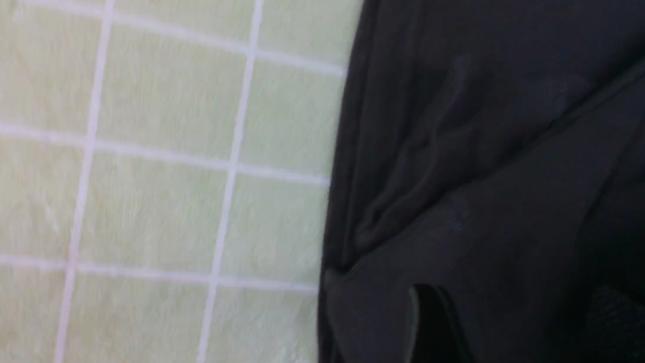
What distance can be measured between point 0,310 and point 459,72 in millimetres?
181

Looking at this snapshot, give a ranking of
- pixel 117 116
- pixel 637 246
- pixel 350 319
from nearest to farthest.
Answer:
1. pixel 117 116
2. pixel 350 319
3. pixel 637 246

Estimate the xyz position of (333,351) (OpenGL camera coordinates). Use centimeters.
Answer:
(0.4, -6.6, -20.3)

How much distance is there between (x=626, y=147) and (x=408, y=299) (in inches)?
4.52

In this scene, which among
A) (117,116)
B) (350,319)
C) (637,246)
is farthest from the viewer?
(637,246)

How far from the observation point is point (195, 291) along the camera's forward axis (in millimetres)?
188

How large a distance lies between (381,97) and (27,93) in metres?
0.119

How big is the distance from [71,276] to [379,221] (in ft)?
0.358

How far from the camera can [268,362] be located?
198 mm

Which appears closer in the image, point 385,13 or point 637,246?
point 385,13

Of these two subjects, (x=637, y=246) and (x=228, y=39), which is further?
(x=637, y=246)

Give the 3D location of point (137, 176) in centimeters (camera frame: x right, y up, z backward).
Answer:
(-6.3, 0.2, -17.9)

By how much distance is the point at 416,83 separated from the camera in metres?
0.202

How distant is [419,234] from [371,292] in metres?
0.029

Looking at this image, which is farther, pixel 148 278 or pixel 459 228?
pixel 459 228

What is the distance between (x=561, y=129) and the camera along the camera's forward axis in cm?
21.9

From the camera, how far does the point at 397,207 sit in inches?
7.91

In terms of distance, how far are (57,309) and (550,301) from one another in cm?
18.9

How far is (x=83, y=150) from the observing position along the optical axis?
174 mm

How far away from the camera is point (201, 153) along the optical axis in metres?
0.185

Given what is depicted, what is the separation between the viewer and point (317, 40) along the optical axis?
194 millimetres

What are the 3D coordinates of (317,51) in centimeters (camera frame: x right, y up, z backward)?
(-0.2, 4.7, -19.4)

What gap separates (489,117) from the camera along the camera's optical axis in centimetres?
21.1
